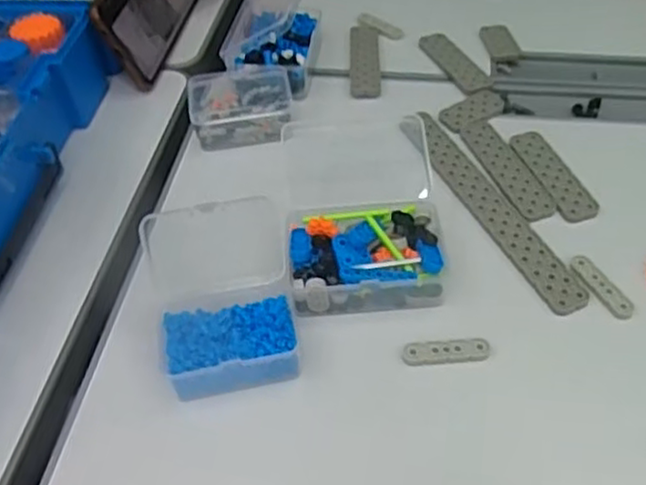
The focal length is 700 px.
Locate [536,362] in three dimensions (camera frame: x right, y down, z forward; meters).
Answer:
(0.120, 0.067, 0.386)

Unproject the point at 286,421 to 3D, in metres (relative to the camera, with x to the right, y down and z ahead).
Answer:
(-0.020, 0.097, 0.380)

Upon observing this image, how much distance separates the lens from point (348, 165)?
0.49m

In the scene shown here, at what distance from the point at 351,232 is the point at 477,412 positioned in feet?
0.42

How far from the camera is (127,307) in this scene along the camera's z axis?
0.43 m

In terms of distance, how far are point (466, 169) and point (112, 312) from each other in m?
0.25

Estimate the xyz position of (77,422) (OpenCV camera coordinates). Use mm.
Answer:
(-132, 97, 381)

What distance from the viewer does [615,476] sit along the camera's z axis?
34.6cm

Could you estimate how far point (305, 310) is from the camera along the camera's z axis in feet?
1.36

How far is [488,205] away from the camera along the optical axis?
460mm

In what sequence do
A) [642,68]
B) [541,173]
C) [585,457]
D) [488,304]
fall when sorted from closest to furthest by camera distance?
[585,457]
[488,304]
[541,173]
[642,68]

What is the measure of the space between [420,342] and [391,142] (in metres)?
0.17

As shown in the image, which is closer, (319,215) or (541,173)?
(319,215)

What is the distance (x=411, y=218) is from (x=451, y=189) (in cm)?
5.8

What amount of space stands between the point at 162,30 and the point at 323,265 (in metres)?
0.31

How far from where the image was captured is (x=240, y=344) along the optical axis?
0.38 m

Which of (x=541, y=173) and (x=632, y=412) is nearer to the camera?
(x=632, y=412)

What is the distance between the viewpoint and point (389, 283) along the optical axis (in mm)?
399

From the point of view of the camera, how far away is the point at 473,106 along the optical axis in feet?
1.74

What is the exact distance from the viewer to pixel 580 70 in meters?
0.57

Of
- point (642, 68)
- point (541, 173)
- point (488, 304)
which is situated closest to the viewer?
point (488, 304)

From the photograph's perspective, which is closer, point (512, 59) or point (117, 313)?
point (117, 313)

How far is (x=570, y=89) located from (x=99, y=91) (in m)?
0.38
